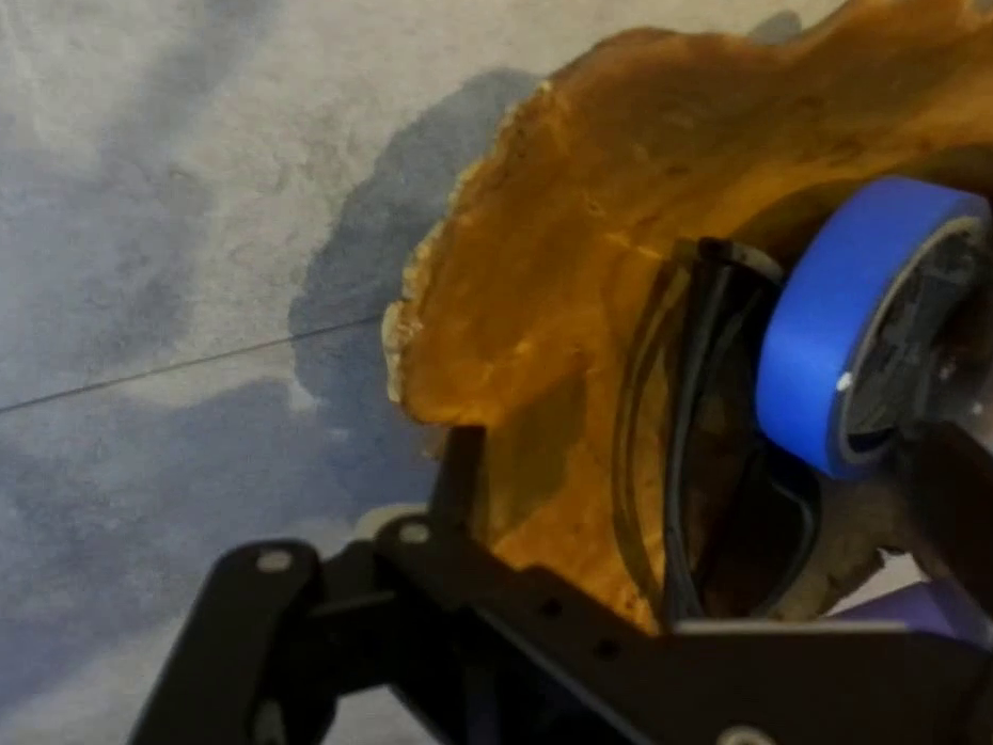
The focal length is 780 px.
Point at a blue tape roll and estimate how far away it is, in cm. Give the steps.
Position in the image: (818, 339)
Opposite edges: (796, 453), (922, 182)
Span in the image = sqrt((922 - 796)^2 + (453 - 182)^2) = 299 px
Actual span ≈ 8.7 cm
Distance = focal length * actual span / span in the image = 780 * 8.7 / 299 = 22.7 cm
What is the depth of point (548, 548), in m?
0.255
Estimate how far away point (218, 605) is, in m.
0.099
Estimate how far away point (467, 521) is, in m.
0.127
